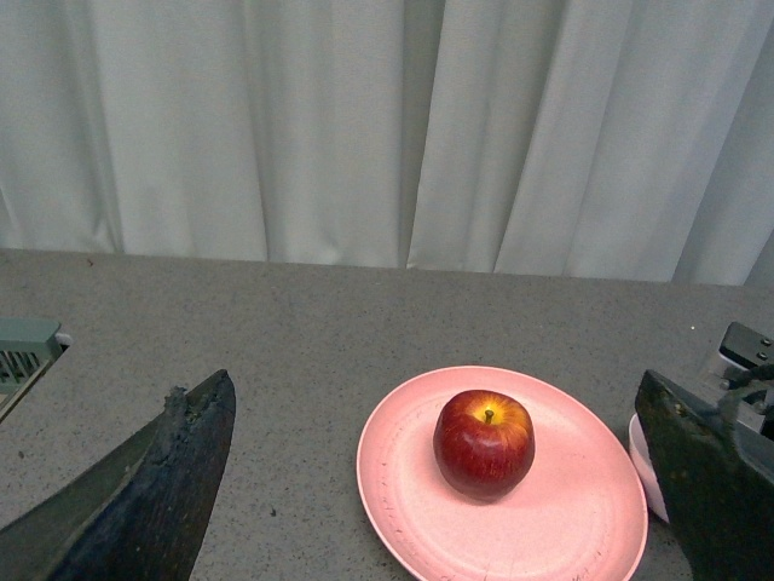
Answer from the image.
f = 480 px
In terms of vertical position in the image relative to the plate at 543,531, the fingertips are further up.
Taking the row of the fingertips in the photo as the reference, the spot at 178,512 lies below it.
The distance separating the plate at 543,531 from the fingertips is 33 centimetres.
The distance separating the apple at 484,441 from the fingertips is 27 centimetres.
